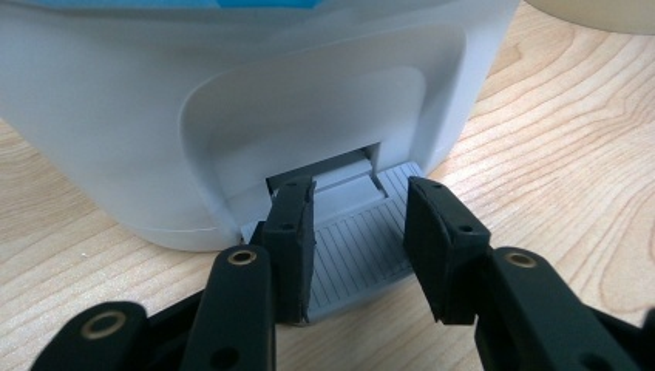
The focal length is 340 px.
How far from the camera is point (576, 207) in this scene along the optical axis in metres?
0.13

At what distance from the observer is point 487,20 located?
0.283 ft

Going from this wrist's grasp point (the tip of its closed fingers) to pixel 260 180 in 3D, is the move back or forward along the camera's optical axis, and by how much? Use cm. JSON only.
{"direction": "back", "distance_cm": 2.4}

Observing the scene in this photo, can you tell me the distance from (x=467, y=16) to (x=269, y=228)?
0.226 ft

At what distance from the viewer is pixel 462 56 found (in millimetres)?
91

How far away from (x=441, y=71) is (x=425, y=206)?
0.135 ft

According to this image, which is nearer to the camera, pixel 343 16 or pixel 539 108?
pixel 343 16

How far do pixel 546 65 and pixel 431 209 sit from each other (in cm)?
17.4

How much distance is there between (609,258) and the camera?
12.0cm

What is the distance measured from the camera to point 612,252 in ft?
0.40

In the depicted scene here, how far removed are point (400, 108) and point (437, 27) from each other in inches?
1.13

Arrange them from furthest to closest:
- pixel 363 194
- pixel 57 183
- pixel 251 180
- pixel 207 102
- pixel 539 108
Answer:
pixel 539 108
pixel 57 183
pixel 363 194
pixel 251 180
pixel 207 102

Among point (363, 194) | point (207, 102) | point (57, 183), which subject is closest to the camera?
point (207, 102)

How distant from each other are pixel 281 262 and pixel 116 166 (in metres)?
0.04

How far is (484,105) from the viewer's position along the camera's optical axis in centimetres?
17.4

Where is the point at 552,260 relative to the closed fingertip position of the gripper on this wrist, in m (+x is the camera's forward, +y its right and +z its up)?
(0.007, 0.071, -0.021)

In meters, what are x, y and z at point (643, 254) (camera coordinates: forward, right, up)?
(0.121, 0.115, -0.025)

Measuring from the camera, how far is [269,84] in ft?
0.21

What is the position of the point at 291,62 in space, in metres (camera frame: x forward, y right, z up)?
(0.061, -0.006, 0.022)

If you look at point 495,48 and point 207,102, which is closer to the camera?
point 207,102

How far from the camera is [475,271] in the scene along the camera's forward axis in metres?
0.07

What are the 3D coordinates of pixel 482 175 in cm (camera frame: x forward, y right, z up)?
(14.5, 6.8, 0.4)

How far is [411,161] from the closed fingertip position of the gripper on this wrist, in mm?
25

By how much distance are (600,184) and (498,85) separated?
73mm

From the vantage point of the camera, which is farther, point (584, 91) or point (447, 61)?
point (584, 91)

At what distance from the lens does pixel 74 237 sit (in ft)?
0.42

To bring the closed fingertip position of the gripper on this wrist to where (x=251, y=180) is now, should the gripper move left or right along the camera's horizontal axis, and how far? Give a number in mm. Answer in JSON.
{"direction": "left", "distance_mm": 30}
